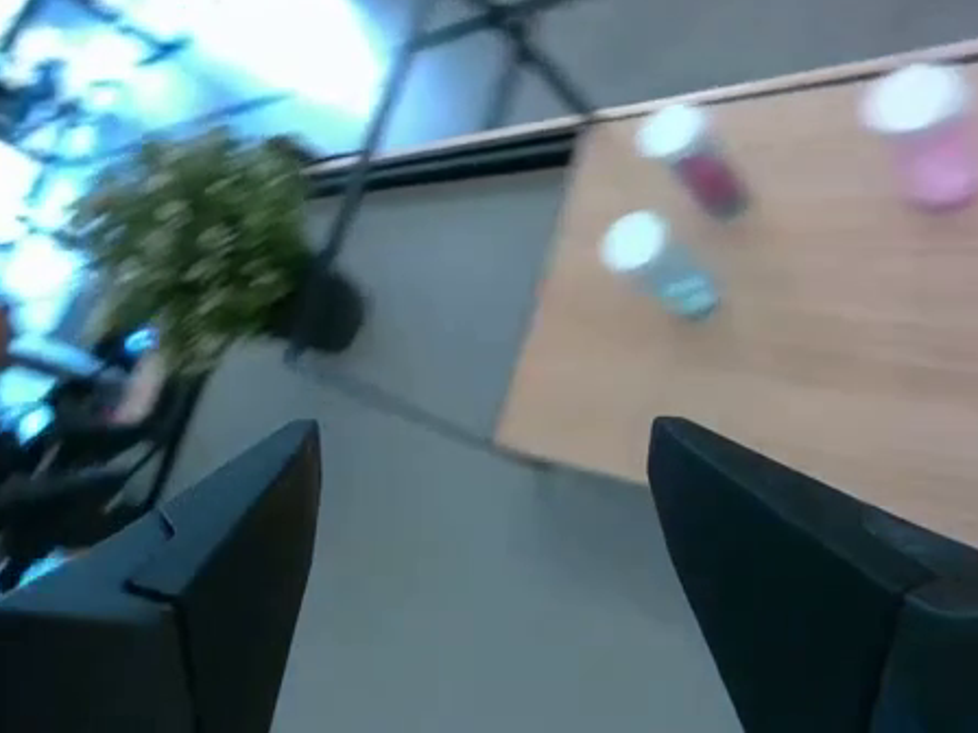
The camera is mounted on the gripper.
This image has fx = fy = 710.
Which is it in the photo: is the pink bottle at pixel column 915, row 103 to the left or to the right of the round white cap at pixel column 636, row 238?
right
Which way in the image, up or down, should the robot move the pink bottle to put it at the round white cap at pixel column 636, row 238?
down
